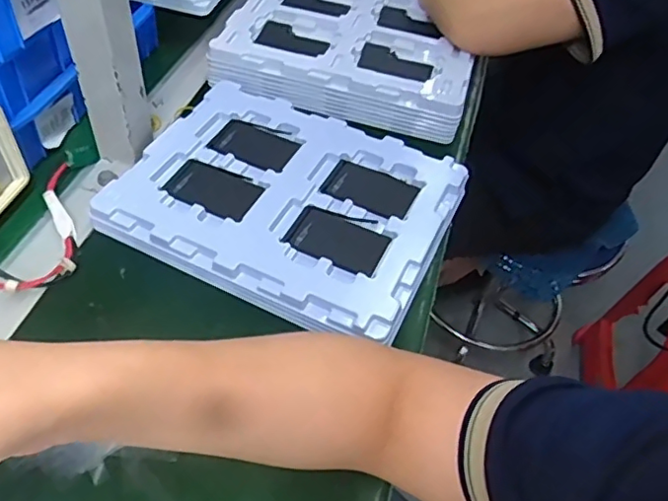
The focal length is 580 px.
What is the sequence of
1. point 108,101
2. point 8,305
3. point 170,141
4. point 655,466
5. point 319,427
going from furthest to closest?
point 170,141, point 108,101, point 8,305, point 319,427, point 655,466

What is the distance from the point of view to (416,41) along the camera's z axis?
65.0cm

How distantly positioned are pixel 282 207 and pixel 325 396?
0.719ft

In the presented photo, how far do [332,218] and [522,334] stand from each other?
87.2 cm

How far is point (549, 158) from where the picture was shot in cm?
81.4

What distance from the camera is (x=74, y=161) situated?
0.538 m

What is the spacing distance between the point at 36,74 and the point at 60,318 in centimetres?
23.8

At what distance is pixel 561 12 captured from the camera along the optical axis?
24.48 inches

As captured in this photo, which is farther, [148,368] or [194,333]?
[194,333]

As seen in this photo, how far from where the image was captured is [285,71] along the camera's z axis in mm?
611

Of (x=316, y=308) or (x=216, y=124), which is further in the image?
(x=216, y=124)

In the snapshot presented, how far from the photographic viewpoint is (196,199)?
0.501 metres

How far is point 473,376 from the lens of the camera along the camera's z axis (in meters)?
0.353

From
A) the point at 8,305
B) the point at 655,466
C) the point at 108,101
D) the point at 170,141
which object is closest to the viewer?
the point at 655,466

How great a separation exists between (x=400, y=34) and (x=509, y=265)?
46.7cm

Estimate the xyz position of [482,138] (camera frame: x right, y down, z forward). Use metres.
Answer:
(0.211, -0.159, 0.828)

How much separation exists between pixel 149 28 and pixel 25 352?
0.526m

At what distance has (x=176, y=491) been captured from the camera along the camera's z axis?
1.214 feet

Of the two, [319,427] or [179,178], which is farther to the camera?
[179,178]

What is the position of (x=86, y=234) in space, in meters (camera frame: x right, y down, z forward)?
(-0.217, -0.014, 0.495)

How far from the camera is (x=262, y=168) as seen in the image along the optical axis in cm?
53.5

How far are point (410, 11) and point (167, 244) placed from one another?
428 millimetres

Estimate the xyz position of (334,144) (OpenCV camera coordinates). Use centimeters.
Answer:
(0.1, -10.3, 55.7)
